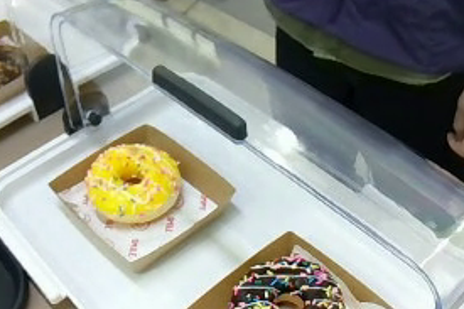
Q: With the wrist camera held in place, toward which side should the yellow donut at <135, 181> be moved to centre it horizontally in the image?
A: Right.
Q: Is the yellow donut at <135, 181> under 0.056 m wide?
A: No.
